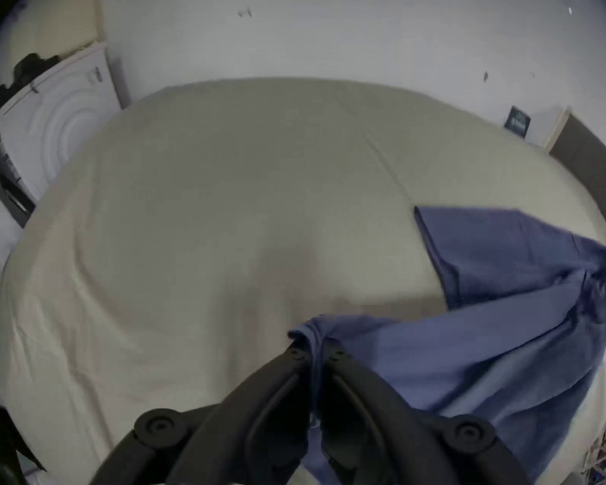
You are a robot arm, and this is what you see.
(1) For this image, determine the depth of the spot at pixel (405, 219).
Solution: 0.223 meters.
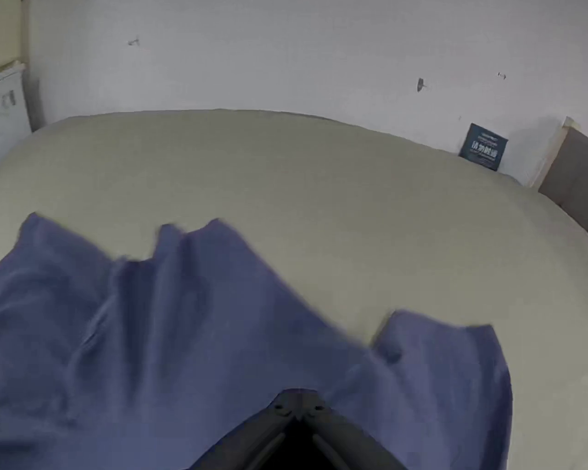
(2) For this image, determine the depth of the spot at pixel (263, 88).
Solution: 0.764 meters.
